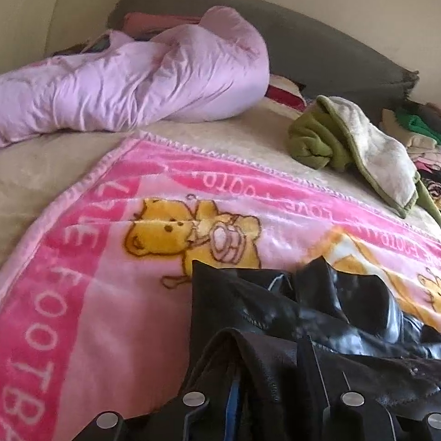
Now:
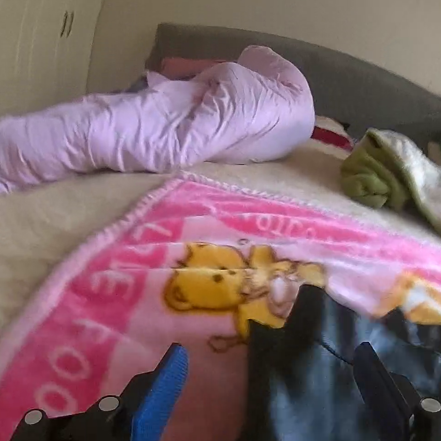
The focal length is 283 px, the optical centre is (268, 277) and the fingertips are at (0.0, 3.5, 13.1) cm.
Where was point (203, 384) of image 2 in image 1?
[158, 314]
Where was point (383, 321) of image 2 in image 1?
[307, 268]
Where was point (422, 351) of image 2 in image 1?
[343, 300]
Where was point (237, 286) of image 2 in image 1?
[185, 235]
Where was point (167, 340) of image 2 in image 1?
[129, 280]
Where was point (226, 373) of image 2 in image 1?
[175, 305]
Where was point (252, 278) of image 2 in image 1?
[197, 228]
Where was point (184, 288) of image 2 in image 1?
[140, 237]
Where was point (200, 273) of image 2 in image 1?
[154, 224]
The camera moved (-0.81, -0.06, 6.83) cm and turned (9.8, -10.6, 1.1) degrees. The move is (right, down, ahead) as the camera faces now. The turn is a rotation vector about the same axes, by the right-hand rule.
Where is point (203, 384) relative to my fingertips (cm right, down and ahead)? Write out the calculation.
In image 1: (158, 314)
Lens distortion: too large to triangulate
Estimated depth ~ 23.1 cm
Right of the camera ~ -5.7 cm
Down from the camera ~ 9.4 cm
From the fingertips = (right, down, depth) - fingertips = (-5.7, 9.4, 23.1) - (0.0, 3.5, 13.1) = (-5.7, 5.9, 10.0) cm
Would the fingertips close on that exact spot? no
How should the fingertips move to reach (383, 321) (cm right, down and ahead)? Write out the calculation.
In image 1: (307, 268)
Lens distortion: too large to triangulate
Estimated depth ~ 32.0 cm
Right of the camera ~ 13.9 cm
Down from the camera ~ 5.4 cm
From the fingertips = (right, down, depth) - fingertips = (13.9, 5.4, 32.0) - (0.0, 3.5, 13.1) = (13.9, 1.9, 18.9) cm
Would the fingertips close on that exact spot? no
